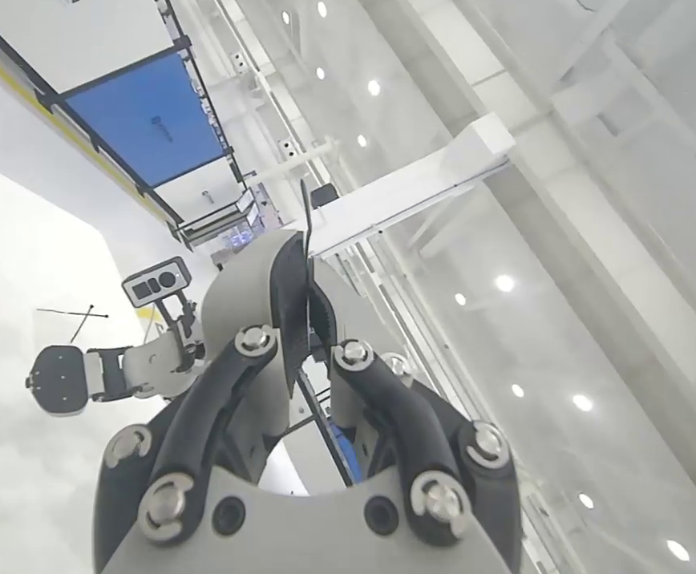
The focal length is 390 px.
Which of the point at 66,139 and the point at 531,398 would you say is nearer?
the point at 66,139

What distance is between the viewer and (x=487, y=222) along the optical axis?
478.9cm

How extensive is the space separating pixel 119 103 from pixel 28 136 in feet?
2.463

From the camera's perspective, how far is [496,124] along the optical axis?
366.1cm

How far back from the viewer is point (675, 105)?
2890 millimetres

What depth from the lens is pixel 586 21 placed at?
10.163 feet

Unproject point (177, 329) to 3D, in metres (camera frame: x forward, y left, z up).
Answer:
(0.331, 0.164, -0.040)

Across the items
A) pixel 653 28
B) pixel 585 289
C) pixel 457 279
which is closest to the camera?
pixel 653 28

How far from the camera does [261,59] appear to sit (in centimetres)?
573.0

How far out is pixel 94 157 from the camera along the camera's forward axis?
93.32 inches

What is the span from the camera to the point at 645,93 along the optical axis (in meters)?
2.973

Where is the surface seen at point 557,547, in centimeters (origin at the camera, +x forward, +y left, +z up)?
(525.2, -268.9, -336.3)

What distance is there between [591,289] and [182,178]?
13.705ft

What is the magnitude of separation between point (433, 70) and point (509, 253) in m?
2.436

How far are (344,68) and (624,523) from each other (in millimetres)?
6800

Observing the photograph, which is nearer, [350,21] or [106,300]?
[106,300]

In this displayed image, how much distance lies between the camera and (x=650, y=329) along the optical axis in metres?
3.255
